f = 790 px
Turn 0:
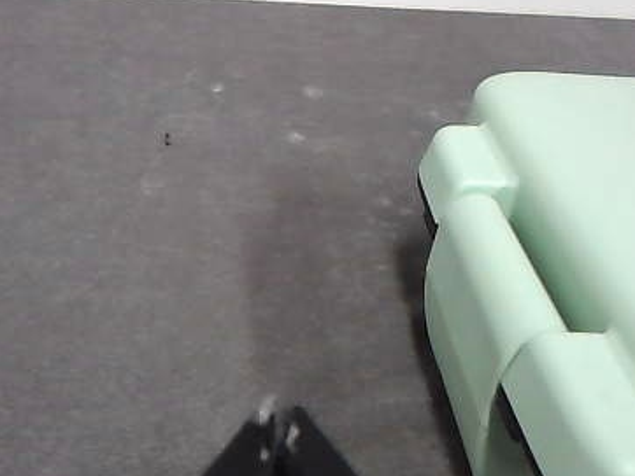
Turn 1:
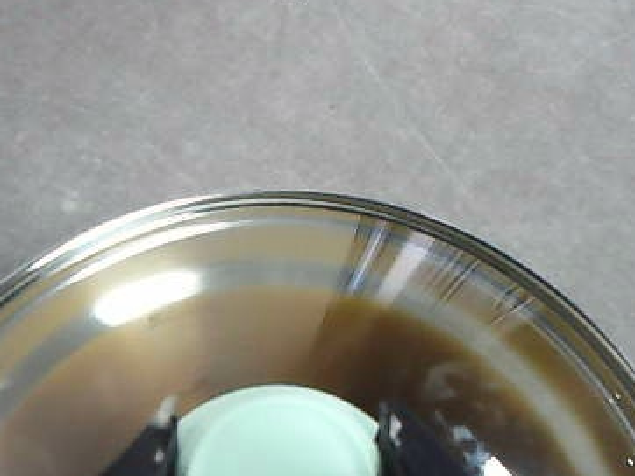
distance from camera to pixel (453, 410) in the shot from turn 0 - 29.3 cm.
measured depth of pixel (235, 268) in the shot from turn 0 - 35.5 cm.
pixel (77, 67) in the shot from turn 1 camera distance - 42.5 cm.
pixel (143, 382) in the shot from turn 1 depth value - 17.6 cm.
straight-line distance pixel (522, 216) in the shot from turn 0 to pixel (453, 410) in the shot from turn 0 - 7.6 cm.
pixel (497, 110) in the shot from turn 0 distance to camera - 31.3 cm.
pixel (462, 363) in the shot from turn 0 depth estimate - 25.9 cm.
